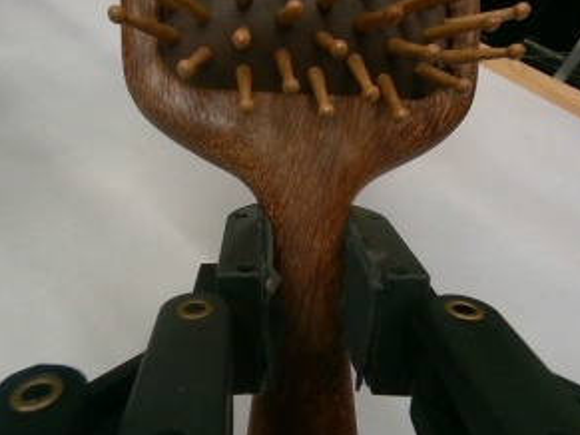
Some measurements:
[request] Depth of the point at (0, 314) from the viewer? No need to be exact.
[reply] around 18 cm
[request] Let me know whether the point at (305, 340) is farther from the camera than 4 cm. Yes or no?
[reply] yes
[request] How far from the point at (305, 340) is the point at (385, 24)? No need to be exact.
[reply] around 6 cm
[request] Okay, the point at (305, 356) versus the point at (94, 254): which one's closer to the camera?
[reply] the point at (305, 356)
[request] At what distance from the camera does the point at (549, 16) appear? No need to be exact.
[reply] around 155 cm
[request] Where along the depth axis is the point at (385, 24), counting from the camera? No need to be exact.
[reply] around 8 cm
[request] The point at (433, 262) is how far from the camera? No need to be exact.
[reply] around 24 cm
